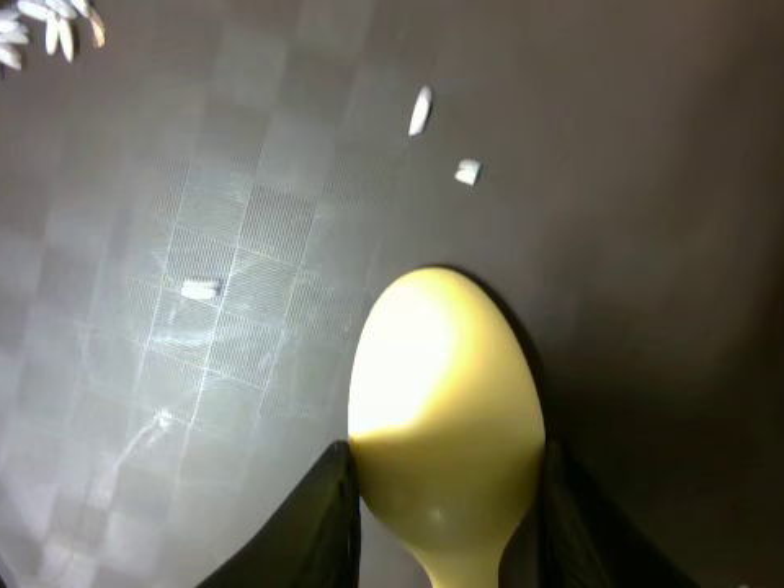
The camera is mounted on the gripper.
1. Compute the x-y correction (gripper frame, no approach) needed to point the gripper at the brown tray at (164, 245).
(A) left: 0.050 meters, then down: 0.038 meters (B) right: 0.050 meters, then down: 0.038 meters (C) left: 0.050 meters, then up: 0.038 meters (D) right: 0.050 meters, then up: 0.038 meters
C
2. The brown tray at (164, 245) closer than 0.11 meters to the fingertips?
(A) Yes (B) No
A
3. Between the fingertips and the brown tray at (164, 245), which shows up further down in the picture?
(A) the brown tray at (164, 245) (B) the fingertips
B
